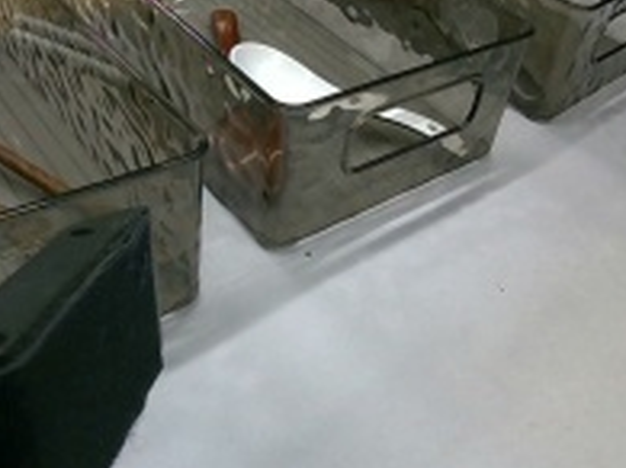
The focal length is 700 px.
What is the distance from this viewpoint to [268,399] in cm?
25.6

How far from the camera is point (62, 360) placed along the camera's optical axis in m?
0.073

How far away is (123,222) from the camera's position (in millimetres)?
95

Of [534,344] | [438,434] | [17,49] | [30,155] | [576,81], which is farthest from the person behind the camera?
[576,81]

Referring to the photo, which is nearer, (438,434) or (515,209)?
(438,434)

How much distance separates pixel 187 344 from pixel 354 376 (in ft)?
0.211

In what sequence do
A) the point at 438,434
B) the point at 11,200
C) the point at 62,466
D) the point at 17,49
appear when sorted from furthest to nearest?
the point at 17,49 → the point at 11,200 → the point at 438,434 → the point at 62,466

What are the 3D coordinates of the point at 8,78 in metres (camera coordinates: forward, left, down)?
(0.377, 0.160, -0.083)

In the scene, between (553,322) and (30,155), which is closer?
(553,322)

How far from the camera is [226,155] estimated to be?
304mm

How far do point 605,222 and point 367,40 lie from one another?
0.602 ft

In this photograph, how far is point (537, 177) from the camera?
1.208 ft

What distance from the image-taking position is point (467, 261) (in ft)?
1.040

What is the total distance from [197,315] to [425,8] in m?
0.215

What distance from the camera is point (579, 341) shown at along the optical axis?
0.289 m

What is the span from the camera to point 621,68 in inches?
17.59

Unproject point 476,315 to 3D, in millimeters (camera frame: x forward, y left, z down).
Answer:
(294, -70, 35)

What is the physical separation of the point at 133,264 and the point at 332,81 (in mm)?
337

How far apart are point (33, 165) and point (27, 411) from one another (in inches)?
10.48

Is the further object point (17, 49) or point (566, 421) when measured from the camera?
point (17, 49)

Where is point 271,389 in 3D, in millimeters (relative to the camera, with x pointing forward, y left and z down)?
(259, 14, 56)

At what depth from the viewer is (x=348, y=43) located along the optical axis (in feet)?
1.462

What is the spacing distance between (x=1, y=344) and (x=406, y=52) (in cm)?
36.8
